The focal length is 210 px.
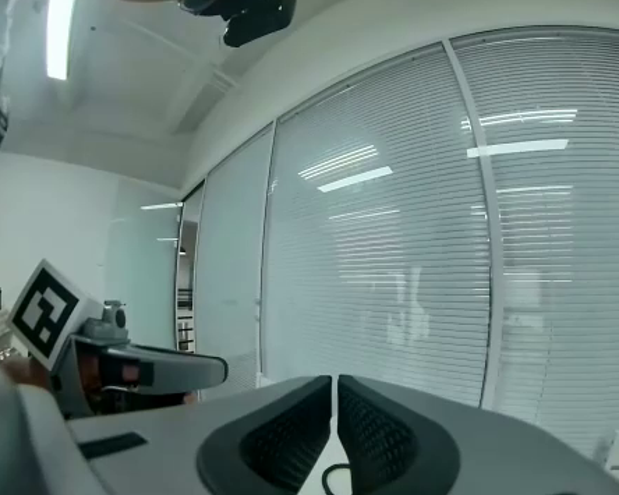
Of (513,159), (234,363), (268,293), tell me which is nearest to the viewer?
(513,159)

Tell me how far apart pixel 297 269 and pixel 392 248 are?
48.1 cm

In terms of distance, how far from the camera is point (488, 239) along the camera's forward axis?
50.9 cm

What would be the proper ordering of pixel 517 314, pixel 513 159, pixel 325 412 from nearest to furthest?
pixel 325 412, pixel 517 314, pixel 513 159

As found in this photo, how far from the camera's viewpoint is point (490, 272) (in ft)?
1.612

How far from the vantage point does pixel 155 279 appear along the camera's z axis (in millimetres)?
2527

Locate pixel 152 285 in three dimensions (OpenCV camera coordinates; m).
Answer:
(-2.080, 0.430, 2.488)

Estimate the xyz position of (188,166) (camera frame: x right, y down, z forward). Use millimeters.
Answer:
(-1768, -1201, 2909)

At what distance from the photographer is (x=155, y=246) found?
2593mm

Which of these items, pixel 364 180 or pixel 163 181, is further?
pixel 163 181

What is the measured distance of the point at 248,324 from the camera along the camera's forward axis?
124.0 centimetres

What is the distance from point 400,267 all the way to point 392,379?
41.7 cm

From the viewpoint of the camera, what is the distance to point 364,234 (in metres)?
0.813

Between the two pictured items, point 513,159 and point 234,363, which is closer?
point 513,159

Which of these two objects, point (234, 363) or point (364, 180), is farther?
point (234, 363)

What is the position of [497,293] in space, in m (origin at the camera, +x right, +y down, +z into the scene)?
(0.523, 0.115, 0.442)

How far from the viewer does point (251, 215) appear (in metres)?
1.404

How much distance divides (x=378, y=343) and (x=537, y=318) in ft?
1.751

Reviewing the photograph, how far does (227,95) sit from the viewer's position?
2.457m

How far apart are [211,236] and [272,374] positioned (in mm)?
1300

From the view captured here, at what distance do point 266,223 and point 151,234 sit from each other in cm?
228.0

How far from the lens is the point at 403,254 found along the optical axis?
69.2cm

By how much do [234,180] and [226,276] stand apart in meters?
0.774
